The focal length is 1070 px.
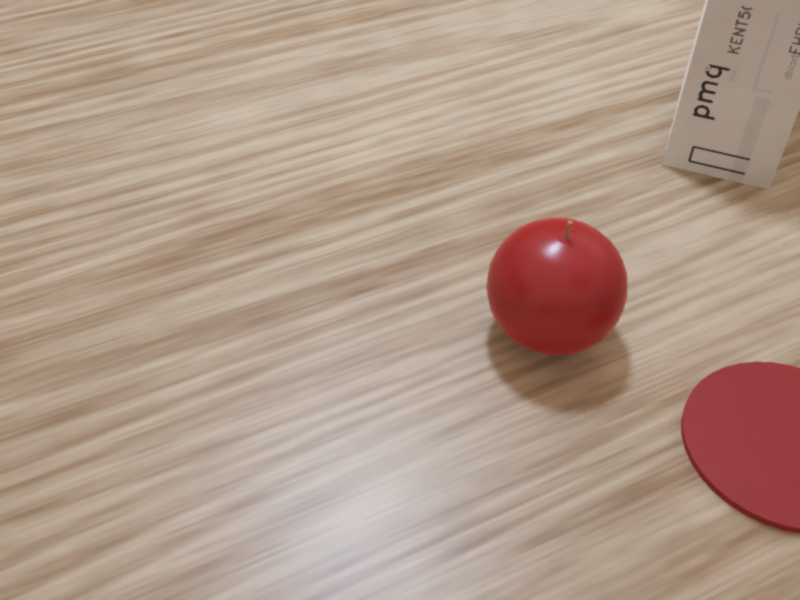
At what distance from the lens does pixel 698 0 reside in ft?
2.739

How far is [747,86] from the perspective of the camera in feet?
2.054

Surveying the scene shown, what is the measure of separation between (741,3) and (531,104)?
0.166m

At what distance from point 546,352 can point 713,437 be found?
0.296 ft

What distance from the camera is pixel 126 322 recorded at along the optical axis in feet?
1.837

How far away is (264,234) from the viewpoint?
615 millimetres

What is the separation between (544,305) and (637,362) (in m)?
0.075

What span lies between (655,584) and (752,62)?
0.314 metres

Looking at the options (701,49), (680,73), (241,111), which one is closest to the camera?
(701,49)

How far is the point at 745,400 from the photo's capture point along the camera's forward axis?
1.766 ft

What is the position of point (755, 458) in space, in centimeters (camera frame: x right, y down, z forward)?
(17.0, 7.6, 51.3)

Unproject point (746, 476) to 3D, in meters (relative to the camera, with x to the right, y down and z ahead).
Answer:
(0.163, 0.083, 0.505)

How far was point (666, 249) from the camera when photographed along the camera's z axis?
623 mm

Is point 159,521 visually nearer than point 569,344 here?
Yes

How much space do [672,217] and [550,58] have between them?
0.180 meters

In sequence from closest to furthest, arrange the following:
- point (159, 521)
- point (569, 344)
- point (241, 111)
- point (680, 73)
point (159, 521) → point (569, 344) → point (241, 111) → point (680, 73)

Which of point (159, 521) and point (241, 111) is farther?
point (241, 111)

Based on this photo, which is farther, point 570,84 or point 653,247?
point 570,84

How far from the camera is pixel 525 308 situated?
0.521 metres

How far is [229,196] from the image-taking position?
63.7cm

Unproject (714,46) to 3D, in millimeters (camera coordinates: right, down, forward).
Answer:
(181, -146, 616)

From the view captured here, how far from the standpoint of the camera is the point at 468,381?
54.3 cm

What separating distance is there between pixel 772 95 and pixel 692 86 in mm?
46
